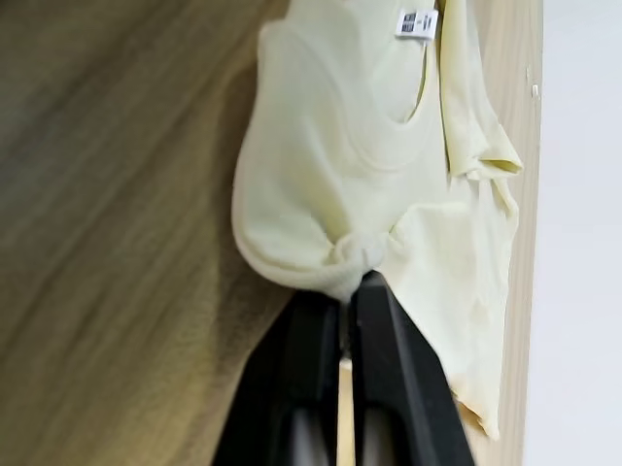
Q1. From where this photo was taken, how far away is point column 91, row 436, in cm? A rough figure will do.
A1. 8 cm

Q2. So how far away from us is point column 60, row 432 in this picture, in cm? A rough figure will do.
A2. 7 cm

Q3. Roughly how far is point column 54, row 371 from point column 120, row 227 in the actual scene, in cm? A rough figure will do.
A3. 4 cm

Q4. Compute the depth of point column 85, row 322 in camera coordinates. Give it in cm. A rough figure will do.
A4. 7 cm

